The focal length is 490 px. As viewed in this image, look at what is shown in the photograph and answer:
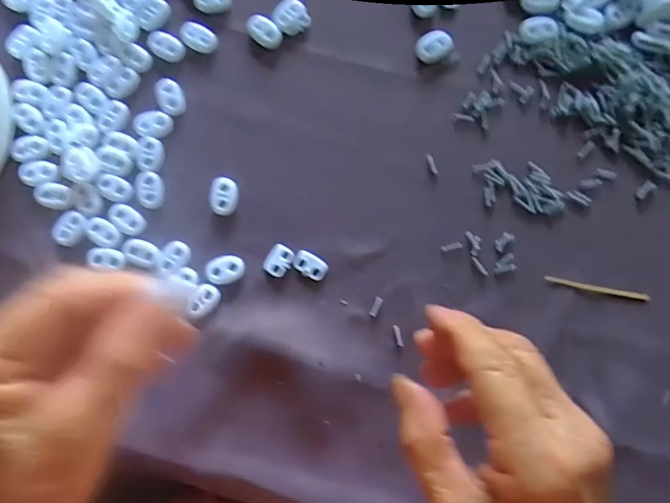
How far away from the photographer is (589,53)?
1.032ft

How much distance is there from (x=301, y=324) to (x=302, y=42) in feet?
0.590

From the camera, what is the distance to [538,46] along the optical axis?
0.317 m

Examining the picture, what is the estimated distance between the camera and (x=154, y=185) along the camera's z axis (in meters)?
0.293

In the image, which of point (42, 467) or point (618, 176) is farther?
point (618, 176)

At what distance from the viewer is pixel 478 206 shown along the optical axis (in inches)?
12.04

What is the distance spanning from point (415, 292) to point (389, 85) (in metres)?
0.132

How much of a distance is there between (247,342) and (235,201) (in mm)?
86

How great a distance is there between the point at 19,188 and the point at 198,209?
11.1 centimetres

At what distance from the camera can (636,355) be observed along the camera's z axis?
11.61 inches

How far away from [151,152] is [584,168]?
10.49 inches

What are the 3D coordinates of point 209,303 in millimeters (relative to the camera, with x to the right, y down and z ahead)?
(-75, 31, 284)

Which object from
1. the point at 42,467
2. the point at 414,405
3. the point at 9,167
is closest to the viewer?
the point at 42,467

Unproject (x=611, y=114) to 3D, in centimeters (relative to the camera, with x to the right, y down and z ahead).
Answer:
(16.7, -8.3, 31.1)

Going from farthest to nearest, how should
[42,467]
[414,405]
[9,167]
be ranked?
[9,167], [414,405], [42,467]

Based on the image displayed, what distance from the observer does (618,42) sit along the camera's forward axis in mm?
318

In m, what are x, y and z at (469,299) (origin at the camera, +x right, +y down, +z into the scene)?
(0.079, 0.028, 0.296)

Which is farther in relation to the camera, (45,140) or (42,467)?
(45,140)

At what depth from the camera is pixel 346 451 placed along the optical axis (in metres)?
0.283

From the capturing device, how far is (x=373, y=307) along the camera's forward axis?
294 mm

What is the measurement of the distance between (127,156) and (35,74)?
3.24 inches

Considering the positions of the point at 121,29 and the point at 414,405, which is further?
the point at 121,29

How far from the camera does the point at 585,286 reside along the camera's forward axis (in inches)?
11.92
